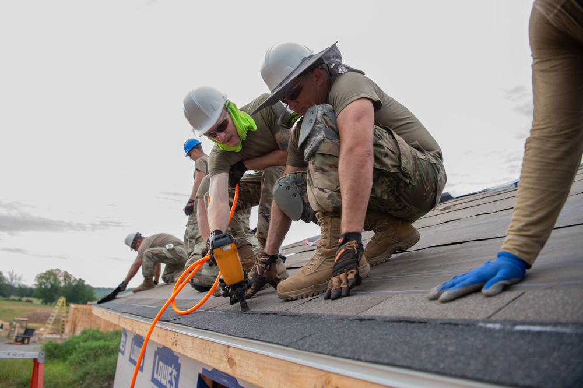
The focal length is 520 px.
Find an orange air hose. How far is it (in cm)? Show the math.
Pixel: (178, 288)
Opposite edges: (131, 386), (238, 183)
Span in the image = √((238 - 131)² + (386 - 183)²) = 229 px
Physical span ≈ 85.6 cm
Depth = focal length · physical span / span in the image = 520 · 85.6 / 229 = 194.4 cm
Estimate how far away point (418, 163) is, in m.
1.566
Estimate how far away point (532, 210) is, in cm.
108.6
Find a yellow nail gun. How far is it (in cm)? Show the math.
Pixel: (229, 269)
Opposite edges: (219, 233), (243, 311)
Span in the image = √((243 - 219)² + (311 - 233)²) = 82 px
Physical span ≈ 25.4 cm
Depth = focal length · physical span / span in the image = 520 · 25.4 / 82 = 161.1 cm
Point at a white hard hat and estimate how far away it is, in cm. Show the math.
Pixel: (282, 62)
Opposite edges: (263, 80), (300, 44)
Span in the image = √((300 - 263)² + (80 - 44)²) = 52 px
Physical span ≈ 16.8 cm
Depth = focal length · physical span / span in the image = 520 · 16.8 / 52 = 168.0 cm
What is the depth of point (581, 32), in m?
0.991
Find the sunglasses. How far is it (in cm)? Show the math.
Pixel: (220, 124)
Opposite edges: (211, 137), (230, 101)
Span in the image = √((230 - 211)² + (137 - 101)²) = 41 px
Physical span ≈ 16.1 cm
Depth = focal length · physical span / span in the image = 520 · 16.1 / 41 = 204.2 cm
